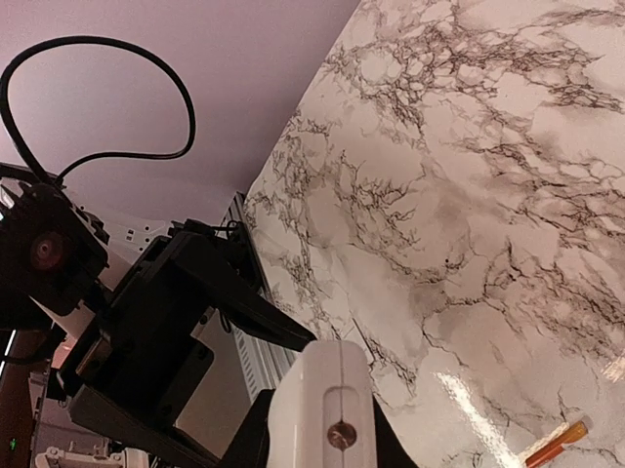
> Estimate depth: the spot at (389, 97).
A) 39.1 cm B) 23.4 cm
A)
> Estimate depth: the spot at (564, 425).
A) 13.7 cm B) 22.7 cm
A)
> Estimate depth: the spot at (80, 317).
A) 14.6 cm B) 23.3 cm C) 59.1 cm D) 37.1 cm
A)
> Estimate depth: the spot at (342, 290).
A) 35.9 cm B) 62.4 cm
A)
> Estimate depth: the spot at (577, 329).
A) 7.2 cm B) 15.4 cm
B)
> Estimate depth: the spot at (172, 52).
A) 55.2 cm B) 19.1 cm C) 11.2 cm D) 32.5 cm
A)
